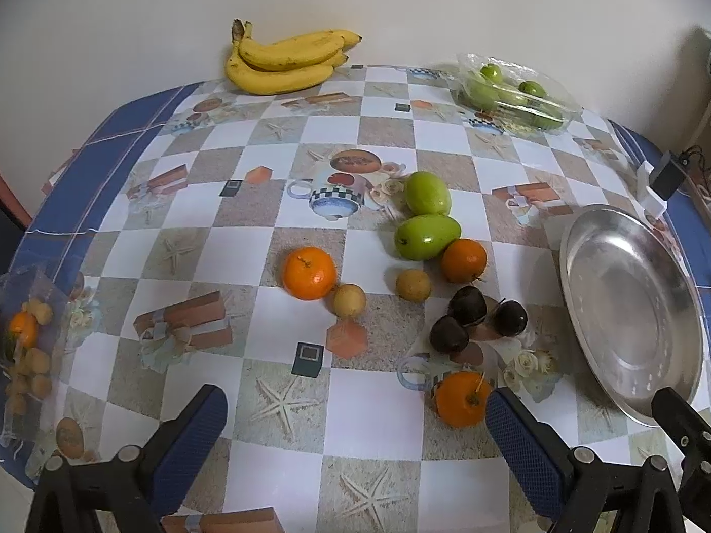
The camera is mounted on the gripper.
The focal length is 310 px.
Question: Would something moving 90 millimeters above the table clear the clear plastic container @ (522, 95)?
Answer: yes

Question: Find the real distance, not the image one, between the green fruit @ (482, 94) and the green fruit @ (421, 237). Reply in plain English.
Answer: Roughly 289 millimeters in a straight line.

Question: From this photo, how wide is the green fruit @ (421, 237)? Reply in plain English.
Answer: I'd put it at 35 millimeters.

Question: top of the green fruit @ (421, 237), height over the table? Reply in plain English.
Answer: It reaches 32 millimeters.

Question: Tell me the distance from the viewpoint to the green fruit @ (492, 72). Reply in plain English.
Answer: 364 millimeters, roughly.

